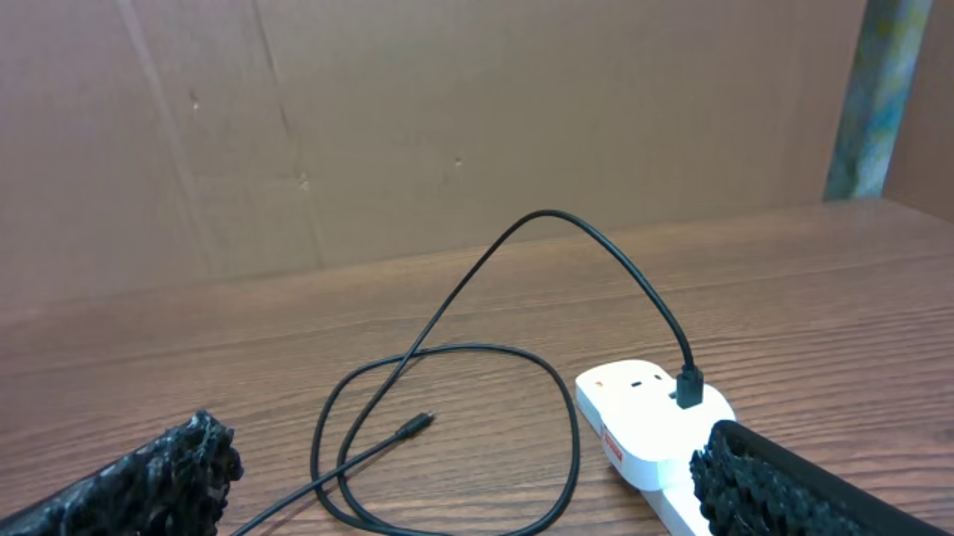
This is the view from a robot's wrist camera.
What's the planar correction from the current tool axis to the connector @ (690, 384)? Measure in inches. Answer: right: 4.6 inches, down: 3.7 inches
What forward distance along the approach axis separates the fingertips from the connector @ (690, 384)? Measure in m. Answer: 0.137 metres
